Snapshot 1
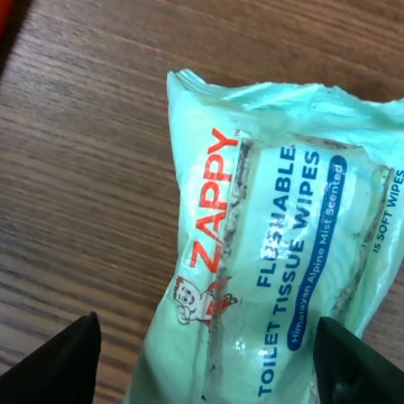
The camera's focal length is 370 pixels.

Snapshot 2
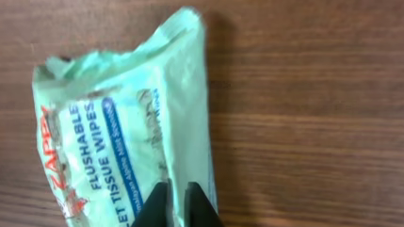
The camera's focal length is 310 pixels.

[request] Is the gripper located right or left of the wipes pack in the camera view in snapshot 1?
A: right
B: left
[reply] B
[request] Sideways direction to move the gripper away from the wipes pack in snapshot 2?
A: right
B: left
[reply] A
